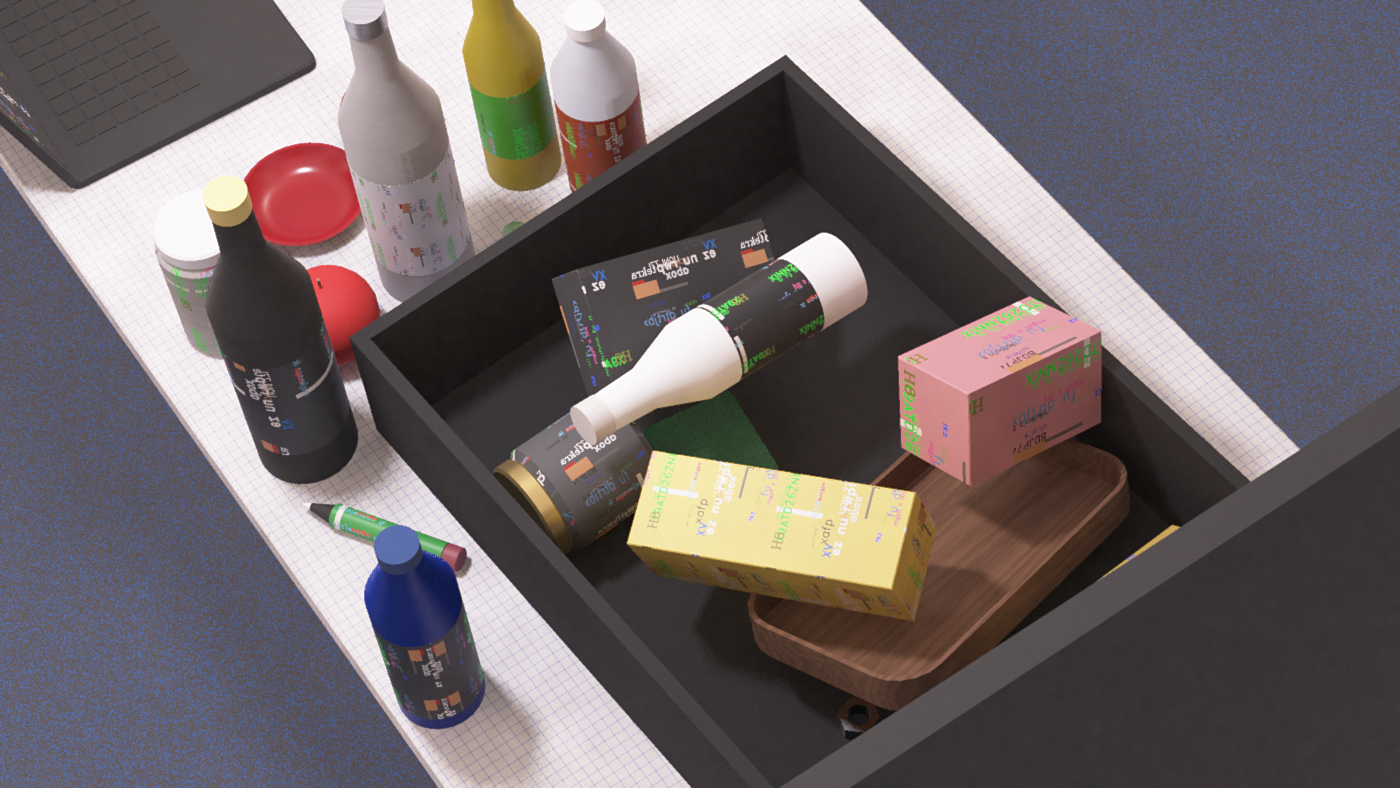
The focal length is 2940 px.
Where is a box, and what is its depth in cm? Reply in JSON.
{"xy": [1000, 390], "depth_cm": 198.3}
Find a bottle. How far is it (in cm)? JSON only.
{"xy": [400, 160], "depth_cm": 211.5}
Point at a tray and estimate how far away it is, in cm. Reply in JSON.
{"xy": [966, 576], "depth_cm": 202.9}
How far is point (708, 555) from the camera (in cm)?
196.6
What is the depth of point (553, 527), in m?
2.06
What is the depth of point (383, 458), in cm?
218.6
